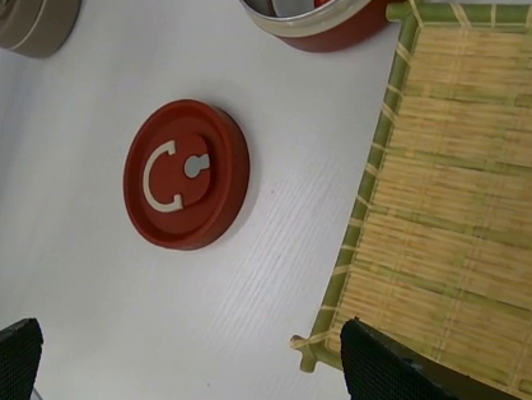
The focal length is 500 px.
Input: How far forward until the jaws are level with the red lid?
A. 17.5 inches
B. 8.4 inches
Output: B. 8.4 inches
